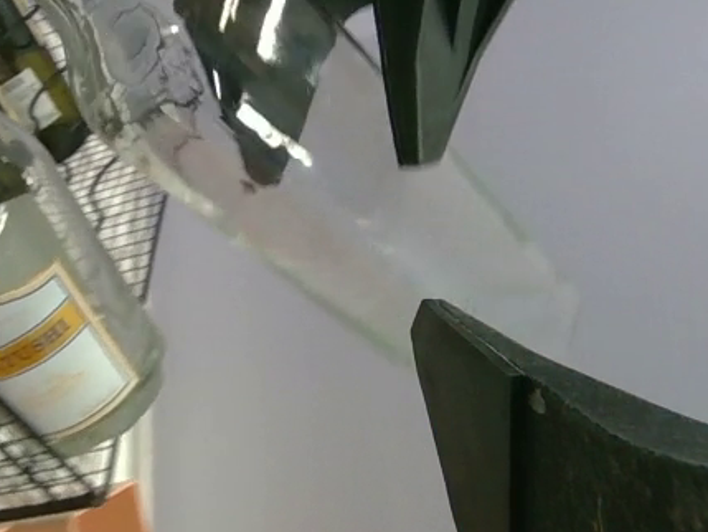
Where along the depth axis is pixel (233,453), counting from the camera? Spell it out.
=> sixty-seven centimetres
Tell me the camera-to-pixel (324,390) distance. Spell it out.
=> sixty-eight centimetres
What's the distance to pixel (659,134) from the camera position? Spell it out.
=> sixty-nine centimetres
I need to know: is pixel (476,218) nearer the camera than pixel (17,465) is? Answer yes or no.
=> yes
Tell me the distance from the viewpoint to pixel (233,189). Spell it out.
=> seventeen centimetres
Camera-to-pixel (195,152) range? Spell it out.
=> sixteen centimetres
